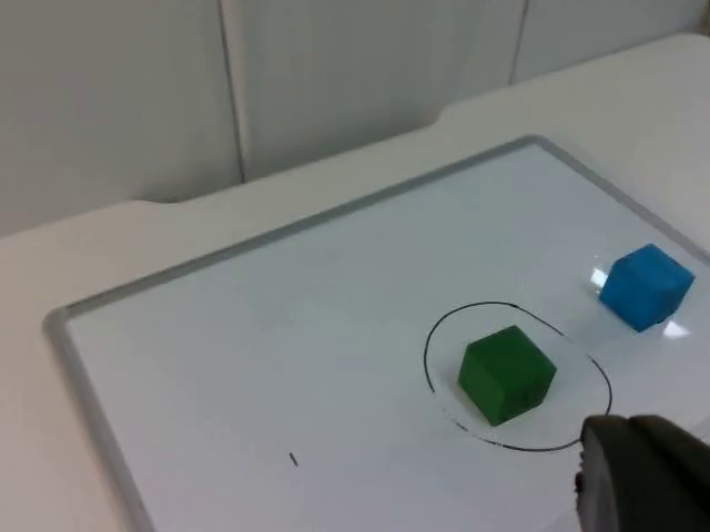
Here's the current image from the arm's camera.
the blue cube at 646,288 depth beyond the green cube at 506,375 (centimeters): 7.5
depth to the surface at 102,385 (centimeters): 54.6
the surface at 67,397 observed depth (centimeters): 53.9
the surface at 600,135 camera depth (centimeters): 84.0
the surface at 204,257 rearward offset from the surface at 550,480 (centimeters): 15.3
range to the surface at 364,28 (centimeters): 74.9
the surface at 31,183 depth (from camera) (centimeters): 65.8
